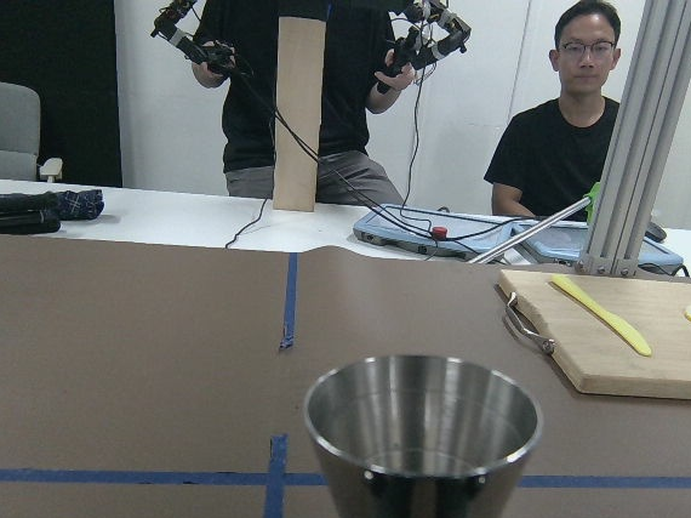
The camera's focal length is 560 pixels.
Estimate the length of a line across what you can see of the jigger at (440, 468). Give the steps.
True span ≈ 5.4 cm
Edges: (321, 468), (521, 468)
Span in pixels = 521 - 321 = 200 px
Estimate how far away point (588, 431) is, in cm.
39.8
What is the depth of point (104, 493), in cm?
30.0
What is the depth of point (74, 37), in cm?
208.9
